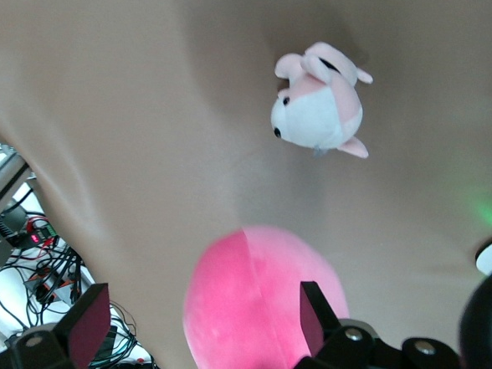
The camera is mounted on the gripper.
Distance, please: fingertips to the pink toy at (316,114). In centimetres, please.
Around 29.4 centimetres.
